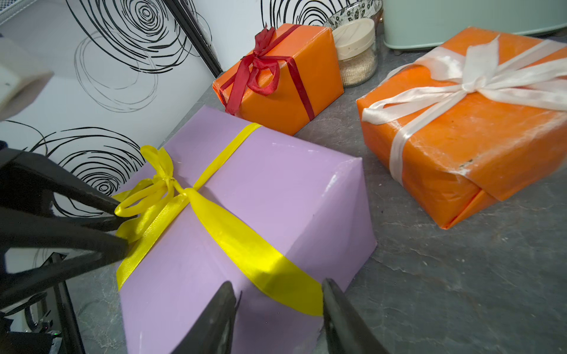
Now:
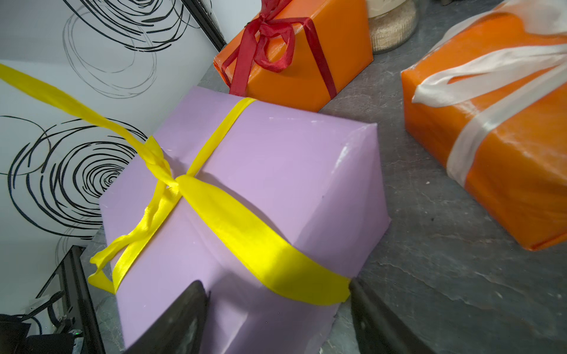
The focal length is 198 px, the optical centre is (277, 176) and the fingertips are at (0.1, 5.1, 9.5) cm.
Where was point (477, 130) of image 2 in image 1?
[400, 140]
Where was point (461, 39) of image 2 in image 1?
[394, 80]
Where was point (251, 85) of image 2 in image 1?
[243, 105]
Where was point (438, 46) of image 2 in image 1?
[380, 84]
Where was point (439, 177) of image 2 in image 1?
[388, 180]
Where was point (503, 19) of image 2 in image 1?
[419, 69]
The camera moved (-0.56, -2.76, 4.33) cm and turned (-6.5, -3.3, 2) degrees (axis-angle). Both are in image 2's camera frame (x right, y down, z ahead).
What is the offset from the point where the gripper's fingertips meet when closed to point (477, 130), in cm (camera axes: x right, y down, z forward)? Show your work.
In image 1: (400, 140)
Lens distortion: small
With the camera's turn undone = (400, 140) rotated by (6.5, 3.3, -2) degrees = (419, 109)
Shift in x = 419 - 477 = -58 px
Pixels from centre = 419 - 277 = 142 px
Depth = (focal length * move right - pixels from centre * move ahead) / shift = (198 * (-0.56) - 142 * 4.33) / (-58) = (-110.88 - 614.86) / (-58) = -725.74 / (-58) = 12.5 cm
Right of the camera: about 12.6 cm
Down from the camera: about -2.7 cm
From the fingertips = (right, down, depth) - fingertips = (12.6, -2.7, 12.5) - (0.1, 5.1, 9.5) = (12.5, -7.8, 3.0) cm
If I closed now, would that point be between the fingertips? no
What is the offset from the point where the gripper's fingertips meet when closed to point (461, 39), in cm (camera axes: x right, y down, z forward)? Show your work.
In image 1: (394, 80)
Lens distortion: small
With the camera's turn undone = (394, 80) rotated by (6.5, 3.3, -2) degrees = (414, 41)
Shift in x = 414 - 461 = -47 px
Pixels from centre = 414 - 277 = 137 px
Depth = (focal length * move right - pixels from centre * move ahead) / shift = (198 * (-0.56) - 137 * 4.33) / (-47) = (-110.88 - 593.21) / (-47) = -704.09 / (-47) = 15.0 cm
Right of the camera: about 14.0 cm
Down from the camera: about -9.7 cm
From the fingertips = (right, down, depth) - fingertips = (14.0, -9.7, 15.0) - (0.1, 5.1, 9.5) = (13.9, -14.8, 5.5) cm
If I closed now, would that point be between the fingertips? no
